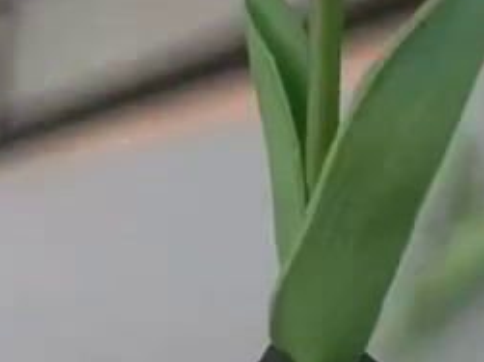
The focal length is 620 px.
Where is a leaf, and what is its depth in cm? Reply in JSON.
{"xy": [396, 135], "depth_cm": 7.9}
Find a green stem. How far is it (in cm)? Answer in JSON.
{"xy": [322, 68], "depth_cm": 8.5}
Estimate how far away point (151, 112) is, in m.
0.381
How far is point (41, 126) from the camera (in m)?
0.433
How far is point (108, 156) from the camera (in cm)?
39.8
